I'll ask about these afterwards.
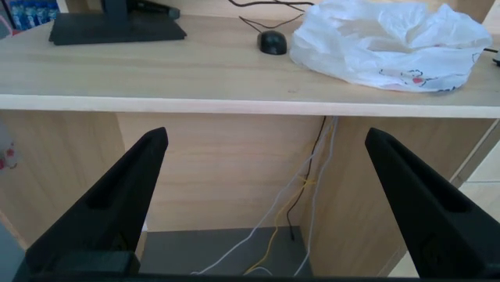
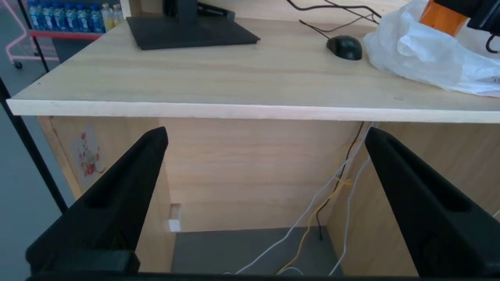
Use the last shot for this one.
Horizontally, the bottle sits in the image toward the left.
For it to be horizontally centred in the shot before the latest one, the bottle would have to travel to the right.
